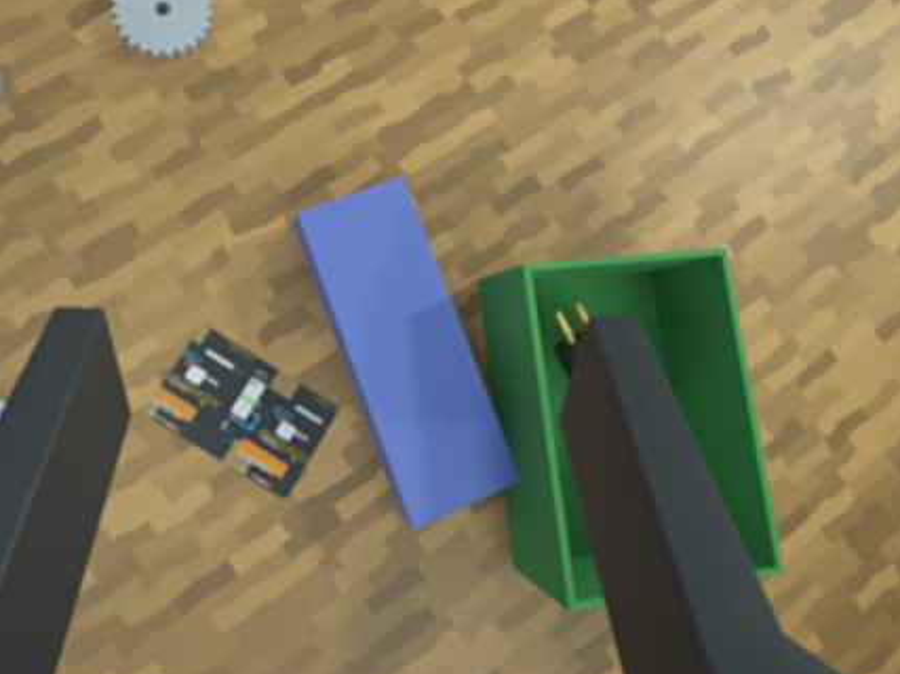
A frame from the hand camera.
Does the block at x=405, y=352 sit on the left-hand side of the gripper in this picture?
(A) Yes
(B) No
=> B
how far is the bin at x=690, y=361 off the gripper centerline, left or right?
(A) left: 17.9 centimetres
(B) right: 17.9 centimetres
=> B
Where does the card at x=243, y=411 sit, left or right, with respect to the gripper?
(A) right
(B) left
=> B
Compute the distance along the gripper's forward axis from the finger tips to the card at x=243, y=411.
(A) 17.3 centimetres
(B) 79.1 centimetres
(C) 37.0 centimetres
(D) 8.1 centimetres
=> A
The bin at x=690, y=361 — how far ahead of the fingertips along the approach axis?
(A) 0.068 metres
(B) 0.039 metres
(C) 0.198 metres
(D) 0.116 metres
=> C
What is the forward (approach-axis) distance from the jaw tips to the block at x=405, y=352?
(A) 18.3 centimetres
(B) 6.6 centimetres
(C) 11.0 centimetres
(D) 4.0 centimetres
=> A
